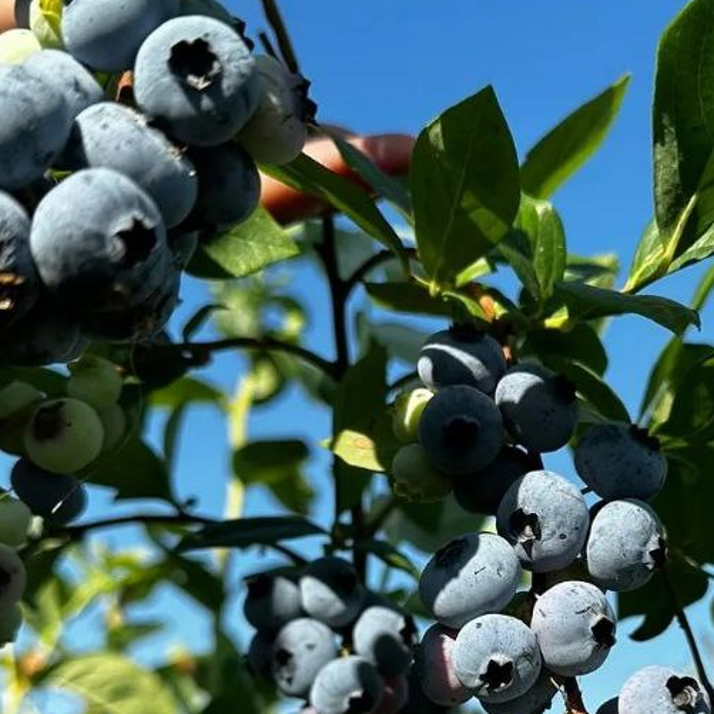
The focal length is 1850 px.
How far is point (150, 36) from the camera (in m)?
0.22
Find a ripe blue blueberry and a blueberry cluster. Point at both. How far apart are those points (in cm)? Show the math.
Ripe blue blueberry: pixel (197, 80), depth ~ 22.0 cm
Blueberry cluster: pixel (89, 164), depth ~ 21.6 cm
Difference in the image plane ~ 1.6 cm
Depth difference = 22.0 - 21.6 = 0.4 cm
Distance = sqrt(difference in the image plane**2 + depth difference**2) = sqrt(1.6**2 + 0.4**2) = 1.6 cm
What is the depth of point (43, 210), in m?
0.21
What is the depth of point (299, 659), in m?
0.31
